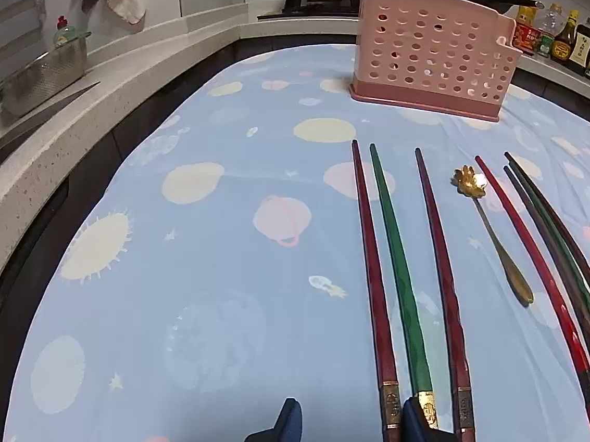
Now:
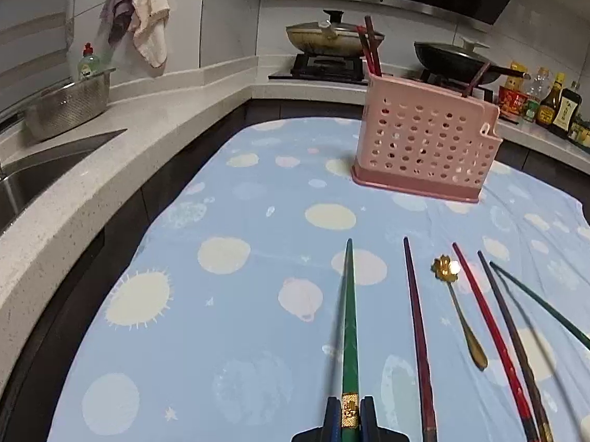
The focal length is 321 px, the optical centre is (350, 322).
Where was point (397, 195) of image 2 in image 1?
[403, 110]
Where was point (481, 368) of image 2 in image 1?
[525, 304]
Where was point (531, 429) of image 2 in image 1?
out of view
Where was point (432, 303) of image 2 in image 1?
[456, 221]
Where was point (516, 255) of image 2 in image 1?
[549, 176]
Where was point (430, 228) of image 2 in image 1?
[446, 141]
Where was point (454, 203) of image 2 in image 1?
[472, 120]
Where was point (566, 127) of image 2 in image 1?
[583, 63]
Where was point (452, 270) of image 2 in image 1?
[478, 183]
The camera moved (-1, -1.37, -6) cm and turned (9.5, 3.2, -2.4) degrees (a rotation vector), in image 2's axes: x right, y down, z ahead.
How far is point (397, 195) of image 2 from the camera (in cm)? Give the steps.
Match in image 1: (403, 110)
Lens distortion: too large to triangulate
Depth by eye ~ 37.8 cm
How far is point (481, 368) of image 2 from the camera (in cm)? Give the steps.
Match in image 1: (525, 304)
Lens distortion: too large to triangulate
Depth by eye ~ 22.4 cm
